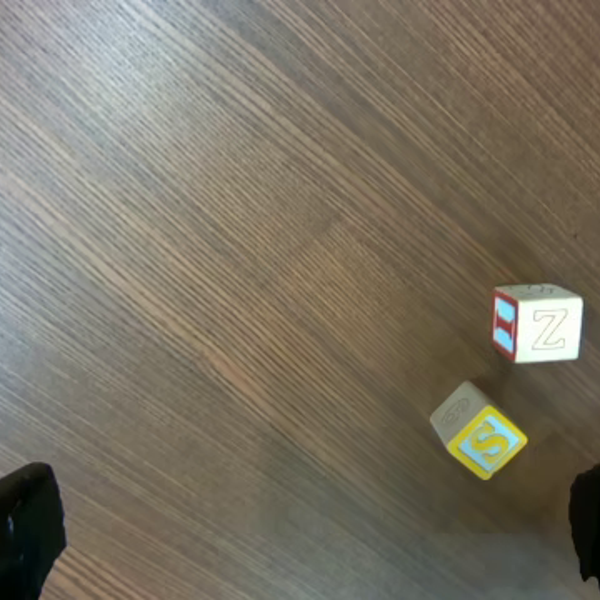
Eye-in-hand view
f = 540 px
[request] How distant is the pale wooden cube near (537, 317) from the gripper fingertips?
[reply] roughly 17.7 centimeters
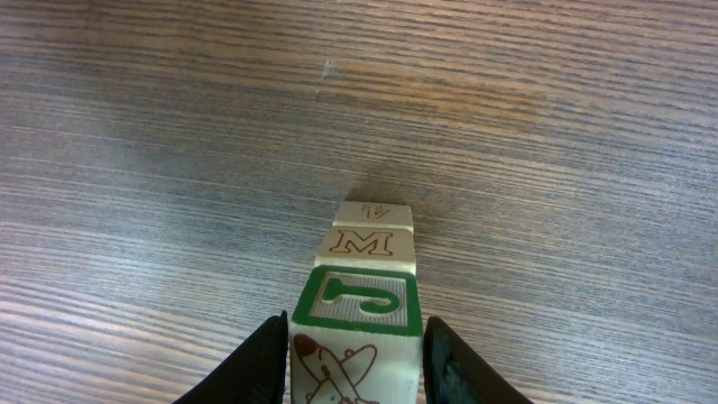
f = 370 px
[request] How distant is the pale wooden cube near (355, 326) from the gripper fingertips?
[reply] roughly 1.8 centimeters
